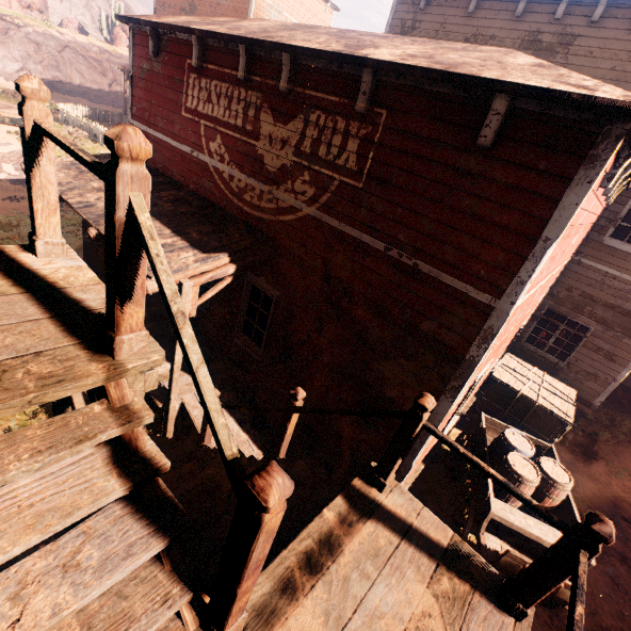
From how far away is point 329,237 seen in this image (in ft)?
18.1

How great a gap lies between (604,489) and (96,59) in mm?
50411

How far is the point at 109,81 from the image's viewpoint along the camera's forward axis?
34884mm

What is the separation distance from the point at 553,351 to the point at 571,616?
593 inches

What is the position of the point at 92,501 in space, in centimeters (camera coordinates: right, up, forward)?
(-105, -88, 161)

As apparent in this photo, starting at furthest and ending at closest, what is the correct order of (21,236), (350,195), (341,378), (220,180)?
(21,236)
(220,180)
(341,378)
(350,195)

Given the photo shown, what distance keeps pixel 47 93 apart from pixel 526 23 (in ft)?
43.2

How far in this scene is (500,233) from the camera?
396cm

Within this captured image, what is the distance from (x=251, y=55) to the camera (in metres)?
5.79

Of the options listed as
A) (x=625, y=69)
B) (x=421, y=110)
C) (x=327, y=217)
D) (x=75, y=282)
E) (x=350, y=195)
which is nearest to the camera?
(x=75, y=282)

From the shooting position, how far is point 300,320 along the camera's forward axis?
636cm

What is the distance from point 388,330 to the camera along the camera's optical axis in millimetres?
5174

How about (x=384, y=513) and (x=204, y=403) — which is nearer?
(x=204, y=403)

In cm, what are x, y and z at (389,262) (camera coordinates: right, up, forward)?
(107, 77, 493)

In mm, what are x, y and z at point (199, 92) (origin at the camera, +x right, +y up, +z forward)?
(-2345, 4533, 6866)

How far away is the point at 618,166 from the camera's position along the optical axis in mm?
4044

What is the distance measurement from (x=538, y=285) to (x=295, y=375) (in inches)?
177

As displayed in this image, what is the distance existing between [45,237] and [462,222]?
4.20 m

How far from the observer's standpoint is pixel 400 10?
1202cm

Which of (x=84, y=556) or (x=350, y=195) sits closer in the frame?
(x=84, y=556)

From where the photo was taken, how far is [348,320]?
5.64m

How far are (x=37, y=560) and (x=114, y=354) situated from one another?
3.14ft

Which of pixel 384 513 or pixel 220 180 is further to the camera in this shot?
pixel 220 180
